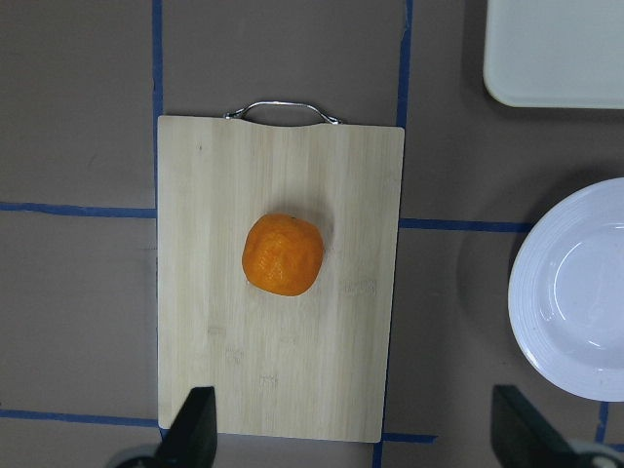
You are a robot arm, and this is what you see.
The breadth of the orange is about 70 mm.
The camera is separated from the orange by 389 mm.
